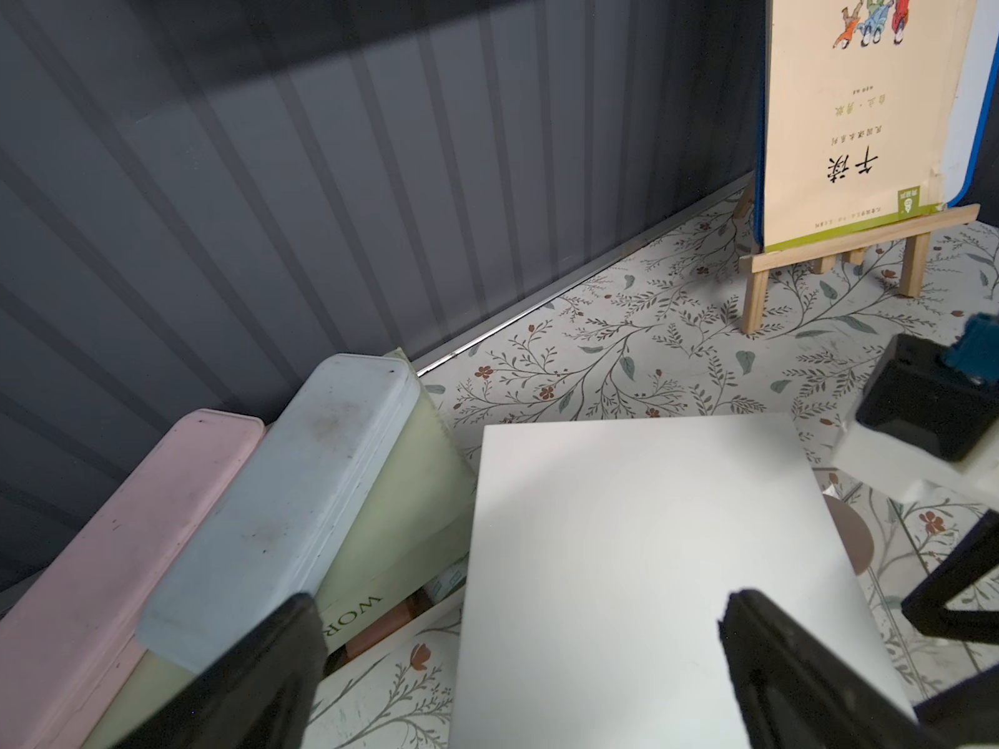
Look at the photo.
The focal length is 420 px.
* **the pink pencil case @ <35, 688> relative offset (hand frame):** 0.248 meters left, then 0.144 meters down, then 0.062 meters forward.
